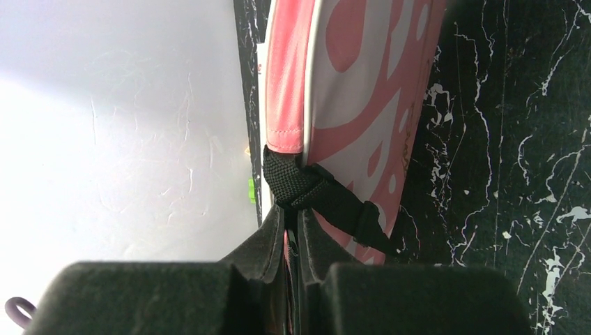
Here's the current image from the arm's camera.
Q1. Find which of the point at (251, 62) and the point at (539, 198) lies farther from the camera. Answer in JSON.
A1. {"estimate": "point at (251, 62)"}

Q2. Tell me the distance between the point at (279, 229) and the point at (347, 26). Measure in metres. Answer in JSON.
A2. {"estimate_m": 0.10}

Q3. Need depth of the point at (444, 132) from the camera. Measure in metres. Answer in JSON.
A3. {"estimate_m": 0.30}

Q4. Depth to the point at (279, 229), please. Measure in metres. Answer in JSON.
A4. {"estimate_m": 0.11}

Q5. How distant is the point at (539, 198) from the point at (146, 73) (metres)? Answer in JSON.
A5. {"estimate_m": 0.73}

